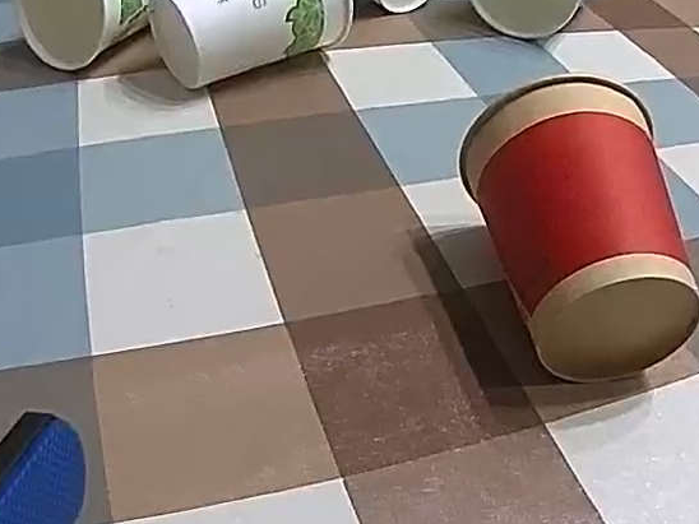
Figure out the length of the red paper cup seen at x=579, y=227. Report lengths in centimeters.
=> 9.8 centimeters
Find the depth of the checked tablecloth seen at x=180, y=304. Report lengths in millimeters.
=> 251 millimeters
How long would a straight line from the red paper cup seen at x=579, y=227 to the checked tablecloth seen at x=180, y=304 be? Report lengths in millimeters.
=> 130 millimeters
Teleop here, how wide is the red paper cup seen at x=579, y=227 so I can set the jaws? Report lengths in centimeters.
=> 5.7 centimeters
